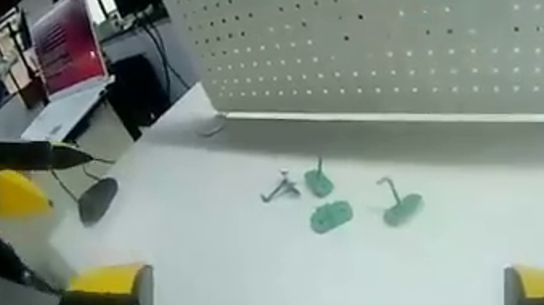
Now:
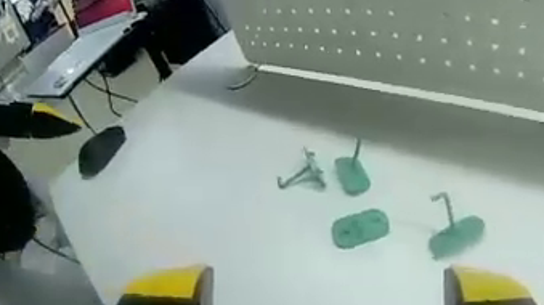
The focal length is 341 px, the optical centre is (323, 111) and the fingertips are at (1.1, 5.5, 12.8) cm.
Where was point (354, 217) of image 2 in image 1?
[326, 209]
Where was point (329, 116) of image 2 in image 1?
[294, 144]
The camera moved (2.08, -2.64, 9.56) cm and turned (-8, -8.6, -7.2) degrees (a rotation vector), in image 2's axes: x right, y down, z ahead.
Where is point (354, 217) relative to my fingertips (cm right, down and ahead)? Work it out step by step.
Same point in image 1: (326, 209)
Lens distortion: small
Corrected for the turn = (326, 209) rotated by (8, 8.6, 7.2) degrees = (368, 163)
Shift in y = 163 - 217 = -54 px
Pixels from centre = 163 - 111 = 52 px
Depth = (focal length × move down - pixels from centre × move ahead) / shift = (341 × (-2.64) - 52 × 9.56) / (-54) = (-900.24 - 497.12) / (-54) = -1397.36 / (-54) = 25.9 cm
Right of the camera ≈ 2.4 cm
Down from the camera ≈ 8.4 cm
Offset = (right, down, depth) - fingertips = (2.4, 8.4, 25.9) - (1.1, 5.5, 12.8) = (1.3, 2.9, 13.1) cm
Between the fingers? no
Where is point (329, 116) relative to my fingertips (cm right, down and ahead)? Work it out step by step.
Same point in image 1: (294, 144)
Lens distortion: small
Corrected for the turn = (294, 144) rotated by (8, 8.6, 7.2) degrees = (344, 96)
Shift in y = 96 - 116 = -20 px
Pixels from centre = 96 - 111 = -15 px
Depth = (focal length × move down - pixels from centre × move ahead) / shift = (341 × (-2.64) - (-15) × 9.56) / (-20) = (-900.24 - (-143.4)) / (-20) = -756.84 / (-20) = 37.8 cm
Right of the camera = (x - centre x) × depth / focal length = (329 - 323) × 37.8 / 341 = 0.7 cm
Down from the camera = (y - centre y) × depth / focal length = (116 - 111) × 37.8 / 341 = 0.6 cm
Offset = (right, down, depth) - fingertips = (0.7, 0.6, 37.8) - (1.1, 5.5, 12.8) = (-0.4, -4.9, 25.0) cm
Between the fingers? no
